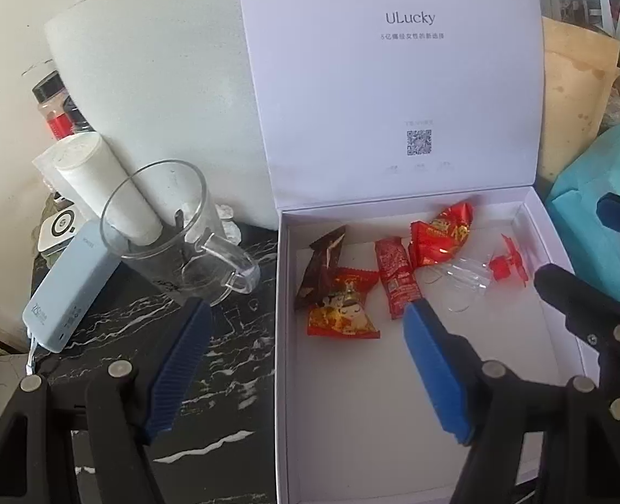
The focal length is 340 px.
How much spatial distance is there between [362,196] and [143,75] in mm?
194

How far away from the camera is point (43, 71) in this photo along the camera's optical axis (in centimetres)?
27.8

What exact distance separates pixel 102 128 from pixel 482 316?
1.182 feet

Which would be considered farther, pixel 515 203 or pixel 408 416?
pixel 515 203

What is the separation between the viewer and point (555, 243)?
0.217 m

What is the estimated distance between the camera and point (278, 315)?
0.722ft

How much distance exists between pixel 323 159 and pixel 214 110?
89mm

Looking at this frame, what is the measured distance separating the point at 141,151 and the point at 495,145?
292 millimetres

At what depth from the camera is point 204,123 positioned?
0.232 metres

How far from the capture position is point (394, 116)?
216 millimetres

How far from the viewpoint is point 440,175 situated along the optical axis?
0.241 m

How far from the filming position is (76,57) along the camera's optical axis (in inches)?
7.18

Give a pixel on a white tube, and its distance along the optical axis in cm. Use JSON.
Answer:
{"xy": [102, 186], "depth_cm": 25.4}

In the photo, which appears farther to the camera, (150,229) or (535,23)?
(150,229)

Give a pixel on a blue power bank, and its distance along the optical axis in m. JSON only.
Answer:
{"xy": [70, 296], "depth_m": 0.280}

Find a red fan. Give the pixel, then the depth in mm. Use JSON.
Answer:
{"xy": [510, 266], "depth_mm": 258}

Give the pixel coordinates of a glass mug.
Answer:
(166,229)

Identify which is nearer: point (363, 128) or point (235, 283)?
point (363, 128)

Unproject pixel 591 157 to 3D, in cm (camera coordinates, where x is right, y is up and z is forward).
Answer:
(22.3, 6.5, 18.6)

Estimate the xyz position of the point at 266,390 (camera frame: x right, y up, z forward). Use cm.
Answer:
(-3.4, -11.0, 24.7)

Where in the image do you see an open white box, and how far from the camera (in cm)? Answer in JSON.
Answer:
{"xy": [374, 469], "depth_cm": 20.3}

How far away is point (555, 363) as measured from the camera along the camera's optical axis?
0.215 m
